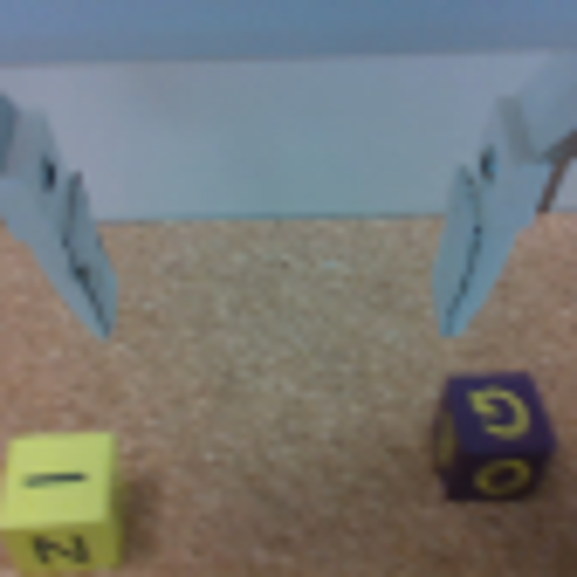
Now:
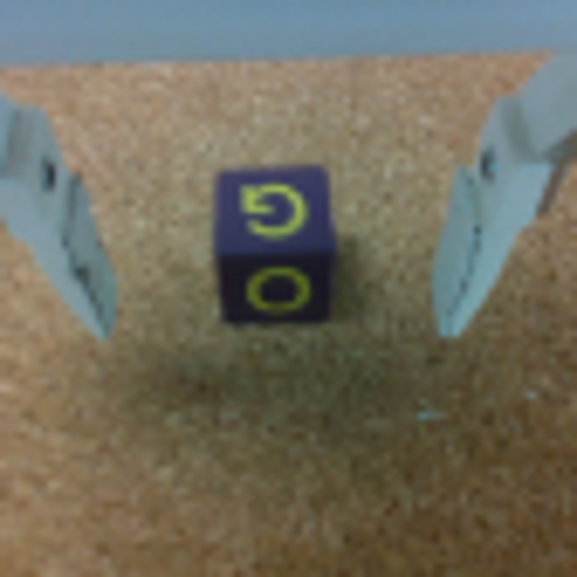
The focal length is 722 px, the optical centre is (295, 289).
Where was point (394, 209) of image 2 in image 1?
[560, 396]
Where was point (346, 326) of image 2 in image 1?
[546, 503]
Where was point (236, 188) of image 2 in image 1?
[464, 392]
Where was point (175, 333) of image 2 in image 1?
[408, 508]
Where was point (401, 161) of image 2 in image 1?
[556, 352]
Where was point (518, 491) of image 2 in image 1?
out of view
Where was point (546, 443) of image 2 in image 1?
out of view
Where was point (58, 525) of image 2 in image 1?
out of view
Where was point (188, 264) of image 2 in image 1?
[404, 444]
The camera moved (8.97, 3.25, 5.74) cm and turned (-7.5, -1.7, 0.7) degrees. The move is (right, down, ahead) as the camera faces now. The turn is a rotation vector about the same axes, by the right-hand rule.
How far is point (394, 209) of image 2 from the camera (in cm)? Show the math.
In image 1: (560, 396)
Lens distortion: small
With the camera's turn undone = (560, 396) rotated by (7.5, 1.7, -0.7) degrees = (582, 298)
Parallax in x = 582 - 394 = 188 px
Pixels from centre = 582 - 295 = 287 px
Depth = (focal length * move right - pixels from centre * move ahead) / parallax = (722 * 8.97 - 287 * 5.74) / 188 = (6476.34 - 1647.38) / 188 = 4828.96 / 188 = 25.7 cm
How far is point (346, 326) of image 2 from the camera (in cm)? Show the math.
In image 1: (546, 503)
Lens distortion: small
With the camera's turn undone = (546, 503) rotated by (7.5, 1.7, -0.7) degrees = (565, 402)
Parallax in x = 565 - 346 = 219 px
Pixels from centre = 565 - 295 = 270 px
Depth = (focal length * move right - pixels from centre * move ahead) / parallax = (722 * 8.97 - 270 * 5.74) / 219 = (6476.34 - 1549.8) / 219 = 4926.54 / 219 = 22.5 cm
